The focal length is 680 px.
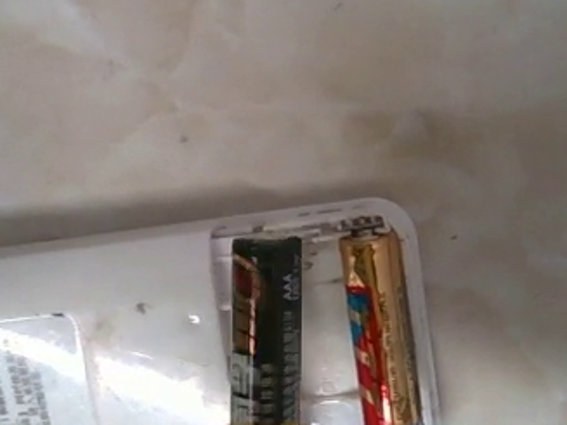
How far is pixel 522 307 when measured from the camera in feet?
0.438

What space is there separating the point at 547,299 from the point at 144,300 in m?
0.076

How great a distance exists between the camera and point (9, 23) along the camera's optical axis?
0.136m

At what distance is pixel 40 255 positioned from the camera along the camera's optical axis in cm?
12.5

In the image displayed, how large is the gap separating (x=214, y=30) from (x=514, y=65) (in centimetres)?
5.7

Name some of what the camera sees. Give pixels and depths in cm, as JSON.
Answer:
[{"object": "remote", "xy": [52, 300], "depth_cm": 12.5}]

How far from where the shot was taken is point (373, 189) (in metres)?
0.133

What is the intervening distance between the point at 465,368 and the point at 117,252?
0.072 m

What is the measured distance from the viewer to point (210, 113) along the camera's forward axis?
0.440 feet

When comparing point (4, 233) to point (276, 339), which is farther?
point (4, 233)

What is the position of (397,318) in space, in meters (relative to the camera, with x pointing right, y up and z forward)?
(0.021, -0.019, 0.124)

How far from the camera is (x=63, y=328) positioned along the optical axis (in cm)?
12.5

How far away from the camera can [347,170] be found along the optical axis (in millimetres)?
133

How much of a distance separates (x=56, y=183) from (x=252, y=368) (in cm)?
5.7

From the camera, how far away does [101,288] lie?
0.124m

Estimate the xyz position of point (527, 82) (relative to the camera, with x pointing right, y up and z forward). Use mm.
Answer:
(45, 24, 127)
